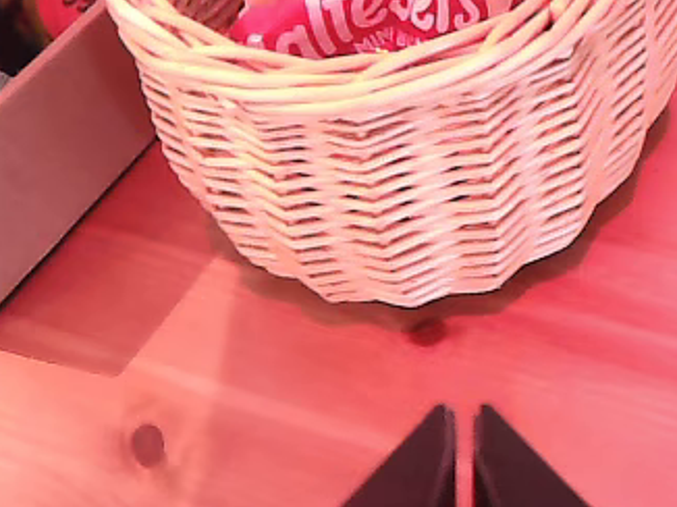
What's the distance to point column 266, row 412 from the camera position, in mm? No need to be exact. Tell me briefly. Looks like 321 millimetres.
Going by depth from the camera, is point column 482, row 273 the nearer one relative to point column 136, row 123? Yes
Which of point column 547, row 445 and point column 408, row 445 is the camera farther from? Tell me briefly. I think point column 547, row 445.
